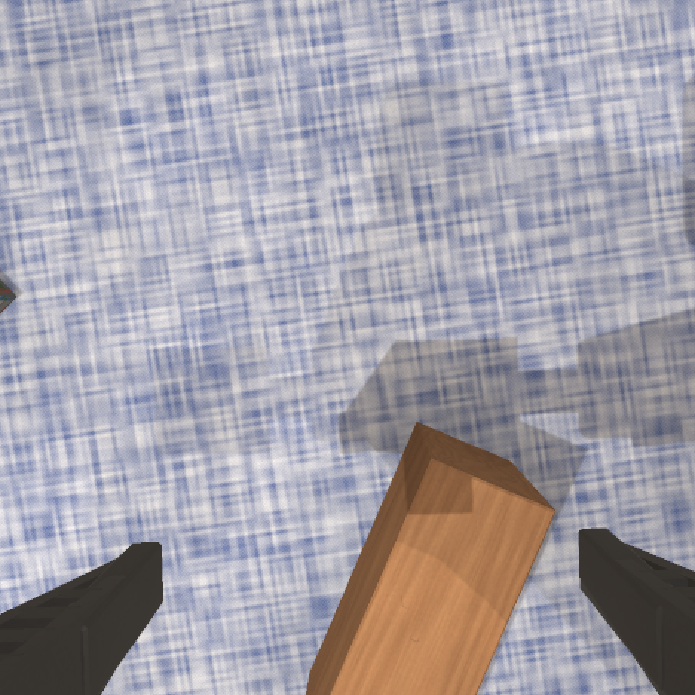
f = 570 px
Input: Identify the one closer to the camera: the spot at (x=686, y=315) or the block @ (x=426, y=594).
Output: the block @ (x=426, y=594)
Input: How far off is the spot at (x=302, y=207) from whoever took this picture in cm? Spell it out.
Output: twenty-one centimetres
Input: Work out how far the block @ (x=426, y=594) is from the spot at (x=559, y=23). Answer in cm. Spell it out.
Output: twenty centimetres
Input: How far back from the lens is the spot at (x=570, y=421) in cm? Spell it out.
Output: twenty-one centimetres
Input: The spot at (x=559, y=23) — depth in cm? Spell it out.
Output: twenty centimetres
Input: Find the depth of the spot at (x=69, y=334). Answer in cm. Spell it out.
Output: twenty-two centimetres
